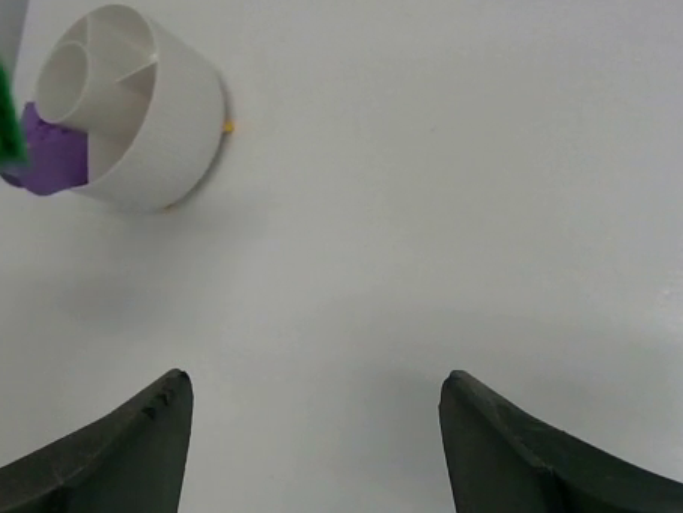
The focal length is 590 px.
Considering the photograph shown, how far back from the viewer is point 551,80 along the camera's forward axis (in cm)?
37.6

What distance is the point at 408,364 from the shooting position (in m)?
0.383

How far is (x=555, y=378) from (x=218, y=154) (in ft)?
1.041

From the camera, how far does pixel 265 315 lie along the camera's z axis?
44.4 cm

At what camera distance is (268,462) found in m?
0.419

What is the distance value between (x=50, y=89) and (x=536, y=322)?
15.26 inches

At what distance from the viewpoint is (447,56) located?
1.358 feet

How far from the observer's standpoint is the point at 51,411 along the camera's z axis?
1.774 ft

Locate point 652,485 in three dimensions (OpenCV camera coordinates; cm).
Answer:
(4.0, 2.9, 7.5)

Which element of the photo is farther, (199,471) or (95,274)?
(95,274)

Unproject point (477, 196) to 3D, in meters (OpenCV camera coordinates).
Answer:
(0.087, -0.038, 0.383)

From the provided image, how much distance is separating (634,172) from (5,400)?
1.941ft

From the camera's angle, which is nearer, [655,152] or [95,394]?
[655,152]

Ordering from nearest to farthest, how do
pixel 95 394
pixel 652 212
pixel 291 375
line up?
1. pixel 652 212
2. pixel 291 375
3. pixel 95 394

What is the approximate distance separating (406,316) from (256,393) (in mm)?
131

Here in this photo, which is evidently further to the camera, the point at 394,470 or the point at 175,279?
the point at 175,279

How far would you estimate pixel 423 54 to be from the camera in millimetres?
423

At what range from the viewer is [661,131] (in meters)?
0.340

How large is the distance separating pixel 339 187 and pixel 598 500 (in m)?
0.377

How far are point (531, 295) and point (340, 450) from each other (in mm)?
162

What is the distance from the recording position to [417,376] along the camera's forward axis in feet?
1.241

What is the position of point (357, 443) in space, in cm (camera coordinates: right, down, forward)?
(1.0, 12.5, 38.9)

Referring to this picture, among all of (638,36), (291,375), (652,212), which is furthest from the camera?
(291,375)
